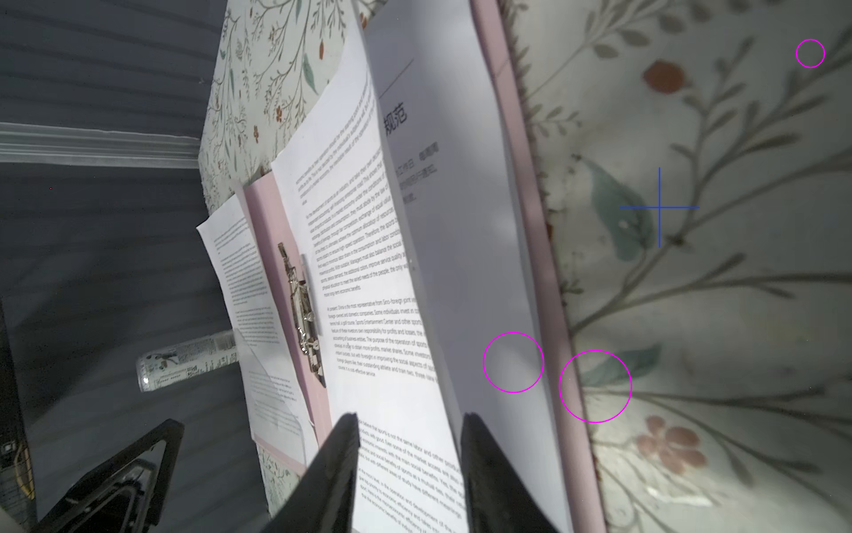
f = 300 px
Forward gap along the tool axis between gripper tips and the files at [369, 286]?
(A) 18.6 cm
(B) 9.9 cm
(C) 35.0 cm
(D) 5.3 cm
B
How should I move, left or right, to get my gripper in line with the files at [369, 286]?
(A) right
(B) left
B
